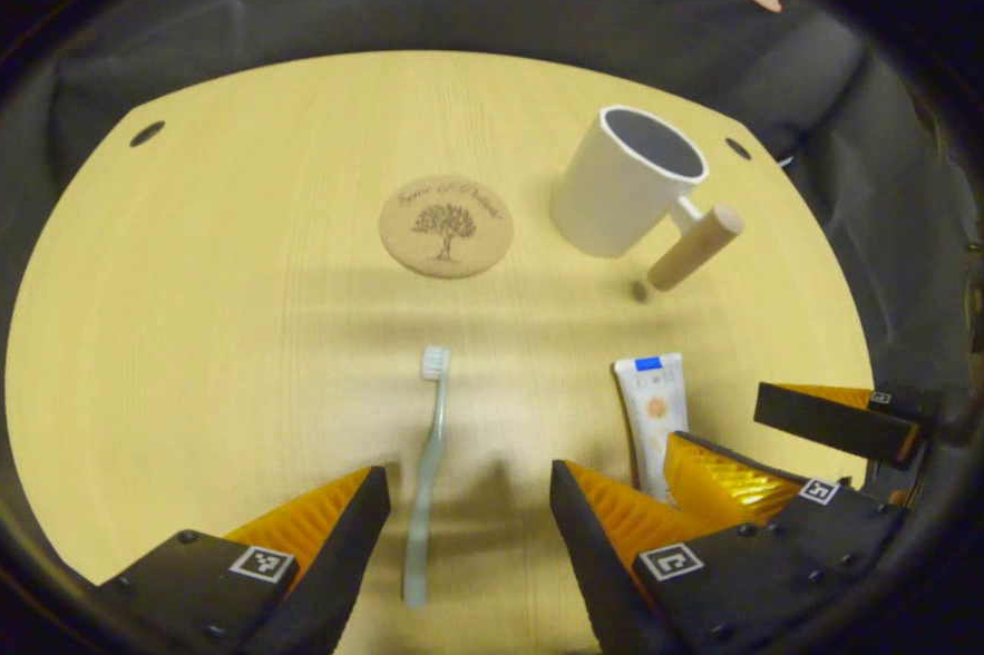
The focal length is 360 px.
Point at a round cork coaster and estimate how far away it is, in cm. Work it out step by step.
Pixel: (447, 223)
Edges: (380, 227), (513, 227)
Size in pixels = 513 − 380 = 133 px
Physical size ≈ 8.7 cm
Depth = focal length × physical size / size in pixels = 360 × 8.7 / 133 = 23.5 cm
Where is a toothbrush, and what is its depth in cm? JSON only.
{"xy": [437, 353], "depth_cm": 19.4}
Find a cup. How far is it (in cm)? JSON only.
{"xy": [634, 173], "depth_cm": 15.9}
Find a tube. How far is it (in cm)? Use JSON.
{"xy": [650, 375], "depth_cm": 20.1}
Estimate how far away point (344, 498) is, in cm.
11.6
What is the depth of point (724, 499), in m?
0.09
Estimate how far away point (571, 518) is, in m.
0.11
